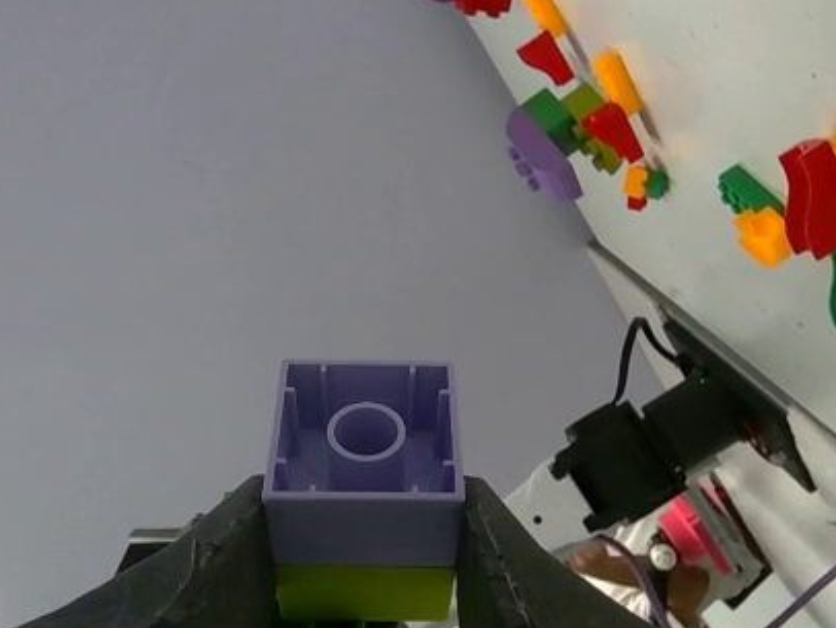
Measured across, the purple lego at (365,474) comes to 0.03 m.
